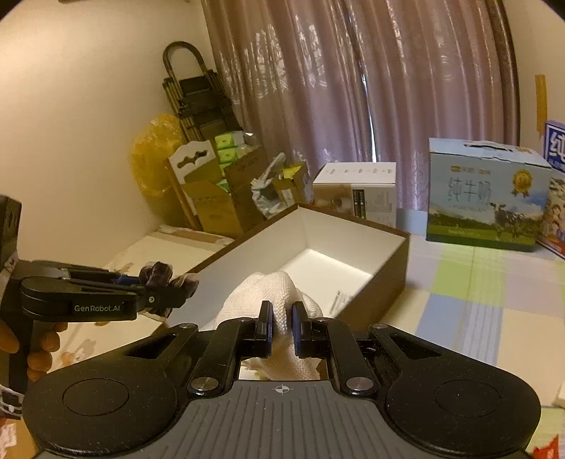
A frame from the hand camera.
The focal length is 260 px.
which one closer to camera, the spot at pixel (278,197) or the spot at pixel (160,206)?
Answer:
the spot at pixel (278,197)
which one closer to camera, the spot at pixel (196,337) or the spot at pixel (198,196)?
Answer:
the spot at pixel (196,337)
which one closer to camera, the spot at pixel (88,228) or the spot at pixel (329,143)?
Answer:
the spot at pixel (88,228)
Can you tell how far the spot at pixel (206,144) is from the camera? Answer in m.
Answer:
1.47 m
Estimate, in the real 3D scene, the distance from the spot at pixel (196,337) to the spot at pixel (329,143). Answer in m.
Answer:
1.62 m
